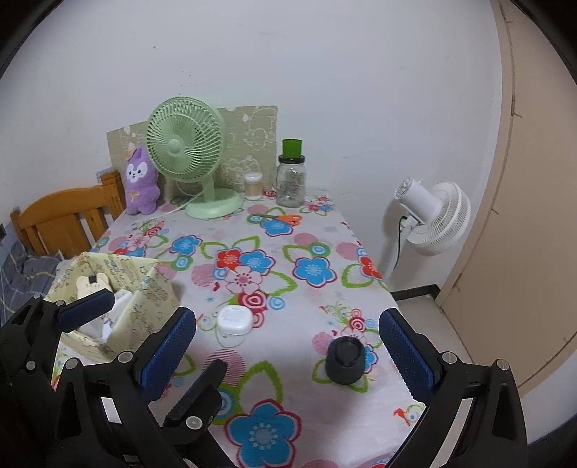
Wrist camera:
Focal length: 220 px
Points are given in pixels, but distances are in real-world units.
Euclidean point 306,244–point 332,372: 28.0cm
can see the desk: yes
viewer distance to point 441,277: 116.0cm
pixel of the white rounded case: 234,320
